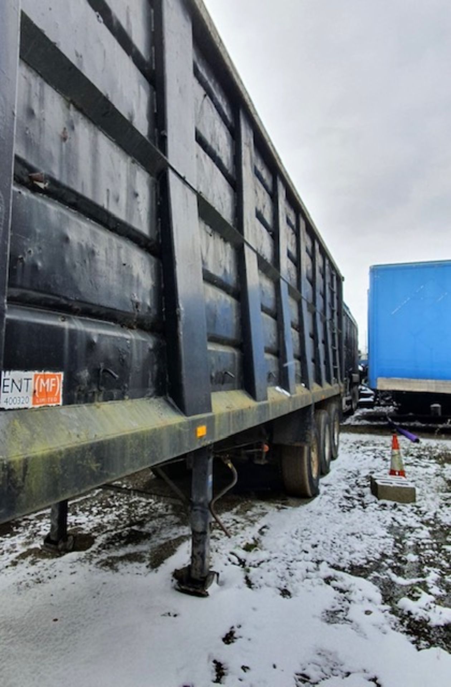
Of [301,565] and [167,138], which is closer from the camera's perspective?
[167,138]

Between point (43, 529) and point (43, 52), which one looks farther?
point (43, 529)

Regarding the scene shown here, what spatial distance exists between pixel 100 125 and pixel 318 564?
3.28m

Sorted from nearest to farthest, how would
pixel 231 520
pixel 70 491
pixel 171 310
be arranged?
pixel 70 491 < pixel 171 310 < pixel 231 520

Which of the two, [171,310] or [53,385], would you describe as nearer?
[53,385]

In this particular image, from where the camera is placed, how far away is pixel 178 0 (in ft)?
6.54

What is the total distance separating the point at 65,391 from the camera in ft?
4.21

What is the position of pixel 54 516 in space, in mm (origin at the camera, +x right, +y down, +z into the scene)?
(-1319, 1335, 3383)

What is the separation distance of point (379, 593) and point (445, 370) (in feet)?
24.8

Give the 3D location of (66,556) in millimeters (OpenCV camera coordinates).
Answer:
(-1221, 1635, 3350)

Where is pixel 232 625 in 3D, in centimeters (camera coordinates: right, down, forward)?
(4, 162, 251)

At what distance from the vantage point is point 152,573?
3.12 metres

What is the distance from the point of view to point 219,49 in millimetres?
2430

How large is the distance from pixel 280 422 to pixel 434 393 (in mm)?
6921

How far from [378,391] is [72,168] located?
11.4 metres

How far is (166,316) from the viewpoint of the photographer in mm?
1851

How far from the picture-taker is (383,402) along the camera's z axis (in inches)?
470

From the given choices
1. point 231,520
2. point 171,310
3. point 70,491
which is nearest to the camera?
point 70,491

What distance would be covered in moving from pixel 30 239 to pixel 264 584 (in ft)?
9.19

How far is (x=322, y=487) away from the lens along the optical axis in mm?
5699

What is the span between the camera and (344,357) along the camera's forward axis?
34.9 feet

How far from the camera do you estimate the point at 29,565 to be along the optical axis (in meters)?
3.17

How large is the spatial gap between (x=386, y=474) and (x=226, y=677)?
16.2 feet
